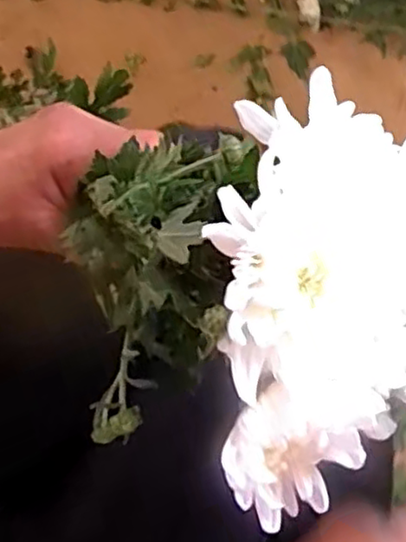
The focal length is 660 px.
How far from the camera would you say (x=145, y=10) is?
3.228 feet

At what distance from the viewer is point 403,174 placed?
235 millimetres

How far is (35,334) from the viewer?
16.61 inches

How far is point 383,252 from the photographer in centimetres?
23.4
